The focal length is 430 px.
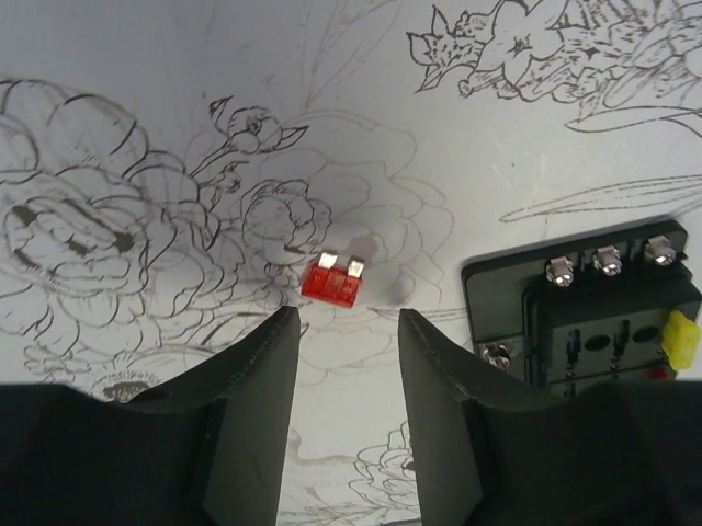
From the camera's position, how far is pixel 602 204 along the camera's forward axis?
132mm

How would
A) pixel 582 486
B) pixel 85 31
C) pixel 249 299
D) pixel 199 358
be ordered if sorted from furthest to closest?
pixel 199 358 → pixel 249 299 → pixel 85 31 → pixel 582 486

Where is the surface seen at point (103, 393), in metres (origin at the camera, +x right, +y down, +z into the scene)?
(-0.112, 0.058, 0.192)

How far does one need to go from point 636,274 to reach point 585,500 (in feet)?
0.42

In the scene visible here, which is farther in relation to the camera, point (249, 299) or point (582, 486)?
point (249, 299)

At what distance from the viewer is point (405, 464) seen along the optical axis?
236 mm

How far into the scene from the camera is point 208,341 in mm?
169

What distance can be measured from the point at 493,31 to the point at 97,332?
0.554 ft

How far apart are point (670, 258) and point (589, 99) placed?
0.195ft

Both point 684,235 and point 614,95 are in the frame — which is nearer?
point 614,95

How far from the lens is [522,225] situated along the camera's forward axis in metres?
0.14

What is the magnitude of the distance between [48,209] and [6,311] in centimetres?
5.6

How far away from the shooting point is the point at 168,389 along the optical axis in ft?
0.26

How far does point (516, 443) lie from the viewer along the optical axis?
48 mm

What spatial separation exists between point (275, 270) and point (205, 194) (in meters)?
0.04

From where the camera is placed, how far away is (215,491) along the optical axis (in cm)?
6.8

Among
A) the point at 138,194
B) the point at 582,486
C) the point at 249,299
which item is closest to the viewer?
the point at 582,486

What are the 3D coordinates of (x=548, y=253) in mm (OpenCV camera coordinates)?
(65, -4, 140)

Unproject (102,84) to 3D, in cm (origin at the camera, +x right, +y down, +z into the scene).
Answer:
(-6.3, -4.5, 10.7)

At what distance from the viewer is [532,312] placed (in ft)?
0.48

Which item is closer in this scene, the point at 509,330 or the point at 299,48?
the point at 299,48

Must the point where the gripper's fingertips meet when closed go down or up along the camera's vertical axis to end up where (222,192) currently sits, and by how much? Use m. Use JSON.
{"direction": "up", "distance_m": 0.039}

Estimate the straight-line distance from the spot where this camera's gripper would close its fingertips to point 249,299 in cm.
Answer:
3.2

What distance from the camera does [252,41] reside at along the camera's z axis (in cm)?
10.2

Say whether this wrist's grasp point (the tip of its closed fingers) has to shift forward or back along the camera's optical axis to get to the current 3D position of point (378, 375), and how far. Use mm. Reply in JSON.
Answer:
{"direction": "forward", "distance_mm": 35}

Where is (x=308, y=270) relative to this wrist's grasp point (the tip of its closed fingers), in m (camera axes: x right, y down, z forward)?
(-0.008, -0.016, -0.003)

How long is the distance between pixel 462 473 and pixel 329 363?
0.12m
